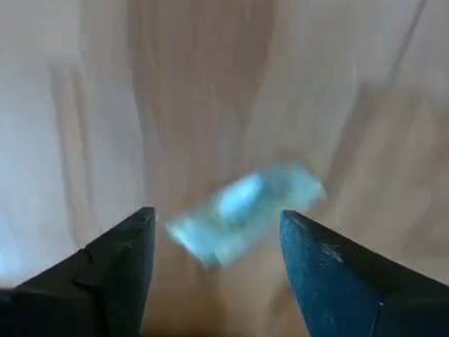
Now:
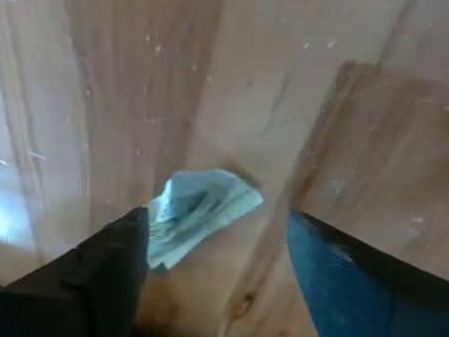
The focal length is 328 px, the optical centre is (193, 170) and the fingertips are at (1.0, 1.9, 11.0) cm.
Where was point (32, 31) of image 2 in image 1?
[96, 88]
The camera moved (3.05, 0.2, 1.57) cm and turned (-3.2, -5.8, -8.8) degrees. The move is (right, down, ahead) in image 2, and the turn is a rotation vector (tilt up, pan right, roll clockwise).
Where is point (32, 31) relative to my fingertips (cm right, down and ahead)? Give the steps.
In image 1: (96, 88)
Lens distortion: small
Corrected for the turn = (96, 88) rotated by (3.2, 5.8, 8.8) degrees = (145, 59)
Parallax in x = 145 - 32 = 113 px
Pixels from centre = 145 - 193 = -48 px
Depth = (focal length × move right - pixels from centre × move ahead) / parallax = (328 × 3.05 - (-48) × 1.57) / 113 = (1000.4 - (-75.36)) / 113 = 1075.76 / 113 = 9.5 cm
Right of the camera = (x - centre x) × depth / focal length = (32 - 193) × 9.5 / 328 = -4.7 cm
Down from the camera = (y - centre y) × depth / focal length = (31 - 170) × 9.5 / 328 = -4.0 cm
Offset = (right, down, depth) - fingertips = (-4.7, -4.0, 9.5) - (1.0, 1.9, 11.0) = (-5.7, -5.9, -1.5) cm
Would the fingertips close on that exact spot? no
